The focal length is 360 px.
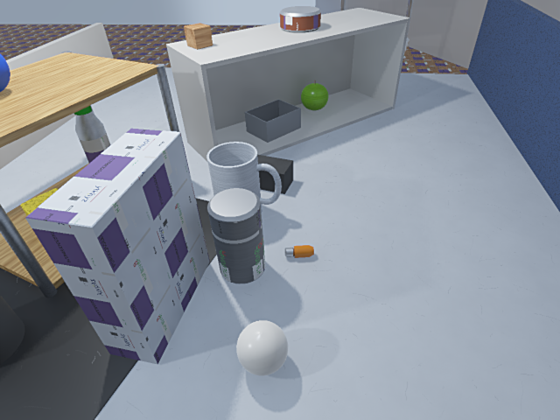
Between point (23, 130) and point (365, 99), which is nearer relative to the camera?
point (23, 130)

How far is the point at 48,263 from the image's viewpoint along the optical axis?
0.53 meters

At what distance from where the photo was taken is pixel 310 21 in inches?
28.45

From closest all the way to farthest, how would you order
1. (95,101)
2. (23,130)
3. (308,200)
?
1. (23,130)
2. (95,101)
3. (308,200)

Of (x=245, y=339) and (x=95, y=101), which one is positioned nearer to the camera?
(x=245, y=339)

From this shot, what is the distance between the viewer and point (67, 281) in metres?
0.34

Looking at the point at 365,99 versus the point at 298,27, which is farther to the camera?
the point at 365,99

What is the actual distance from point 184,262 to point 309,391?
20.8 cm

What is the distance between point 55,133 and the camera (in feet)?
2.92

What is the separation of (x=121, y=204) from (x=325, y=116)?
670mm

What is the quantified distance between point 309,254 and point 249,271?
0.10 m

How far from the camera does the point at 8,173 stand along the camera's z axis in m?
0.75

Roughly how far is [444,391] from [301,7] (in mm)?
734

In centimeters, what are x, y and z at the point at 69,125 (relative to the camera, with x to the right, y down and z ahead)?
(-53.5, -21.5, 92.4)

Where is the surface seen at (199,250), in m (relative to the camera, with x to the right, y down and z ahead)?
(-0.109, 0.056, 0.496)

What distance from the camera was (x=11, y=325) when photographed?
0.43 meters

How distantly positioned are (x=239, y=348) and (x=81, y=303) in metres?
0.17

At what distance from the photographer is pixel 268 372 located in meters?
0.38

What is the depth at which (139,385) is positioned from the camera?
400 millimetres

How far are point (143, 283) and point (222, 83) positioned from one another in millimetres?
566

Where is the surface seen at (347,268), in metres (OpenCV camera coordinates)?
(0.097, 0.084, 0.522)

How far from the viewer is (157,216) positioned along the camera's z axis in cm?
37.6

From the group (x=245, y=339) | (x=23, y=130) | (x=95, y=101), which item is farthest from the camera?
(x=95, y=101)
